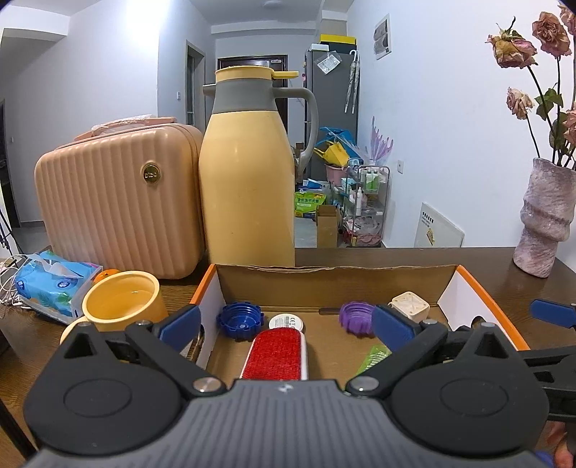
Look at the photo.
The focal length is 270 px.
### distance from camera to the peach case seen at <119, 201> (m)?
Roughly 0.326 m.

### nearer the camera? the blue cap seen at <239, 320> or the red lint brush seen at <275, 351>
The red lint brush.

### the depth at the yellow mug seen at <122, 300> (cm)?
Roughly 28.2 cm.

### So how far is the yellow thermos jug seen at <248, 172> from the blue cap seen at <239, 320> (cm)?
Roughly 18.0 cm.

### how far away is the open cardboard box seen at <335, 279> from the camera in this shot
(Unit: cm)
Roughly 32.5 cm.

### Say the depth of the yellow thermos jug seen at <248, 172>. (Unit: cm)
Roughly 32.9 cm.

